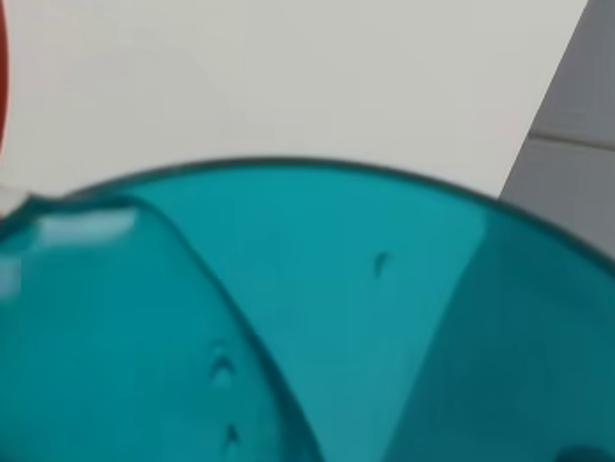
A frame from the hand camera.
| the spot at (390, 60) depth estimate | 0.38 metres |
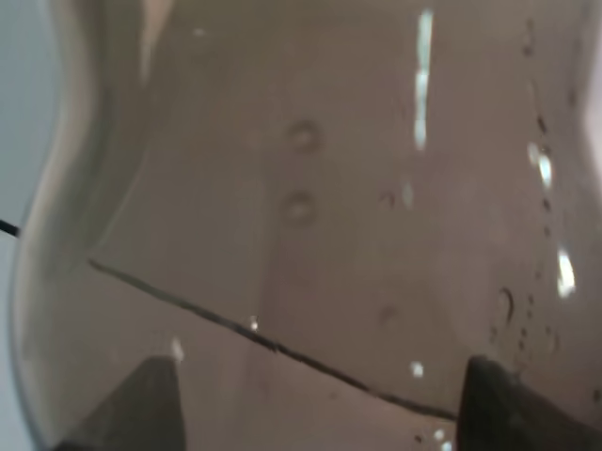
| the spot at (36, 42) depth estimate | 0.37 metres |
